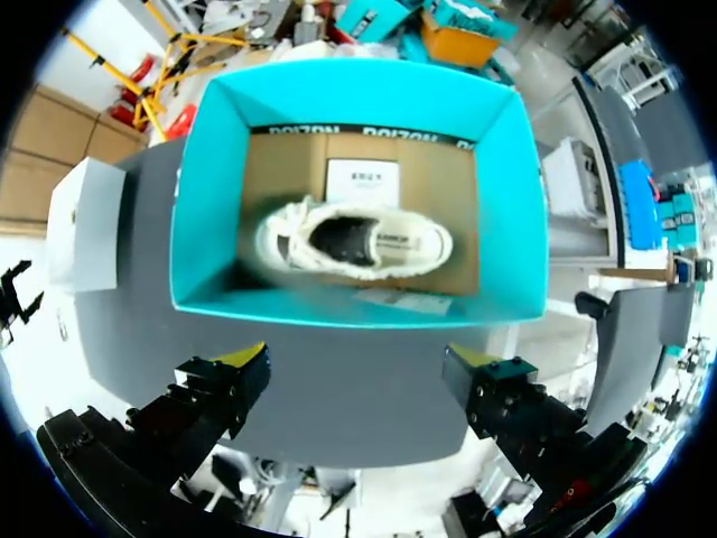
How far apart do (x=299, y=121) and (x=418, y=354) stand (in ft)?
1.345

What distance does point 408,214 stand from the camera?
0.954 ft

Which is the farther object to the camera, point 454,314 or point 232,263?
point 232,263

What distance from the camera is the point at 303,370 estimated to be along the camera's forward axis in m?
0.351

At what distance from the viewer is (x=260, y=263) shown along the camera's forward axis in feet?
1.124

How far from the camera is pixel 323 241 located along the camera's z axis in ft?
0.936

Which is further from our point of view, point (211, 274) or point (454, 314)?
point (211, 274)

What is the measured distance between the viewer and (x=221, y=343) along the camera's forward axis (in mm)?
349

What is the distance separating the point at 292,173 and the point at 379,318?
266mm

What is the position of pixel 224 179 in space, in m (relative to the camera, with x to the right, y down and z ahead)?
(-0.188, -0.121, 0.283)

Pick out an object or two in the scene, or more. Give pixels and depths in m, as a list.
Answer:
- teal shoebox (203, 169): 0.227 m
- cream shoe (352, 238): 0.281 m

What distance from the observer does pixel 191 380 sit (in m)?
0.063

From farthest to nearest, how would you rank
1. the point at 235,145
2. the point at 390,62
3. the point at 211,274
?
the point at 235,145, the point at 211,274, the point at 390,62

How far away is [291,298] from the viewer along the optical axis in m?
0.272

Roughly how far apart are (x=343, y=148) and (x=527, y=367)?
1.195 ft

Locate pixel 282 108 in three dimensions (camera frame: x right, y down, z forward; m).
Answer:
(-0.108, -0.227, 0.276)

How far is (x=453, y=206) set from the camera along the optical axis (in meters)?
0.344

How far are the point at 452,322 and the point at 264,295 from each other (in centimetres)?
22.0
